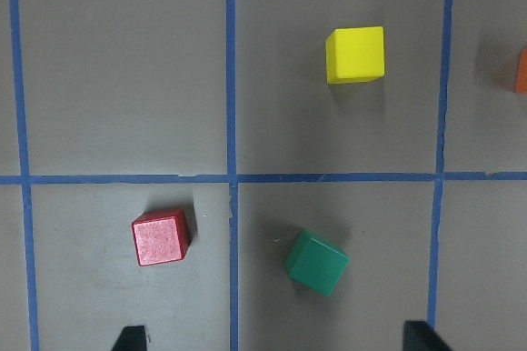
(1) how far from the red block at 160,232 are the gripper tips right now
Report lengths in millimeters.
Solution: 304 mm
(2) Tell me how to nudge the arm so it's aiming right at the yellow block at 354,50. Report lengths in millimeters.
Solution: 103 mm to the right, 159 mm up
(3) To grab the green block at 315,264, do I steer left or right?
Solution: right
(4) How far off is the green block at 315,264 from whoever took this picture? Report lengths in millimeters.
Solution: 450 mm
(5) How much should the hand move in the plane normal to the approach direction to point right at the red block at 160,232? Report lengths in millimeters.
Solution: 98 mm to the left, 29 mm down
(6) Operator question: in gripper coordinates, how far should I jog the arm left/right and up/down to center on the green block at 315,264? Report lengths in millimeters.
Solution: 68 mm to the right, 63 mm down
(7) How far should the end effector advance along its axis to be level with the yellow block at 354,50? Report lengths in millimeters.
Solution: 287 mm
